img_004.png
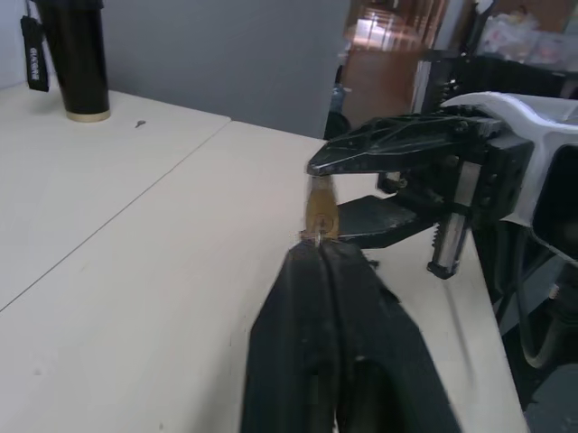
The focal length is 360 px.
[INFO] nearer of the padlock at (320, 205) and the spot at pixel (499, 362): The padlock at (320, 205).
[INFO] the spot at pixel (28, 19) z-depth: 45 centimeters.
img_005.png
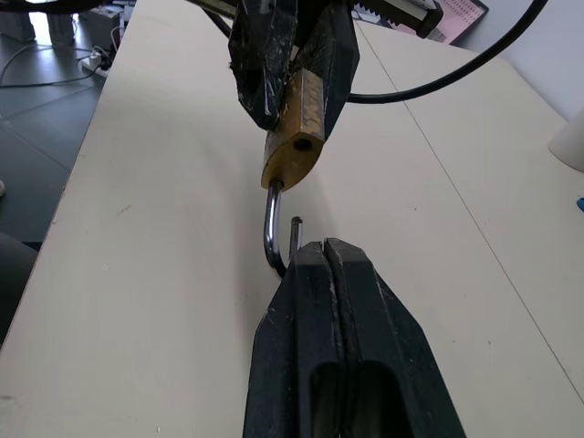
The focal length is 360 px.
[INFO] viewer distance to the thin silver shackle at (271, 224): 12 centimeters.
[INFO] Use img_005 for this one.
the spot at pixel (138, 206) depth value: 27 centimeters.
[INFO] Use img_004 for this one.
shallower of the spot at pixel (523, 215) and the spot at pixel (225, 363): The spot at pixel (523, 215).
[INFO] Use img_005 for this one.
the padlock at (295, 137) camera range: 9 centimeters.
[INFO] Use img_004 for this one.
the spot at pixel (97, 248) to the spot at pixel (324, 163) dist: 29 centimeters.
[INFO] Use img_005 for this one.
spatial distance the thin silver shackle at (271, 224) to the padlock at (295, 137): 4 centimeters.
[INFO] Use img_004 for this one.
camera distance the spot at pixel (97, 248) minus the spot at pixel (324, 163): 21 centimeters.
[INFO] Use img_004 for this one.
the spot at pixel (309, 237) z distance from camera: 10 centimeters.
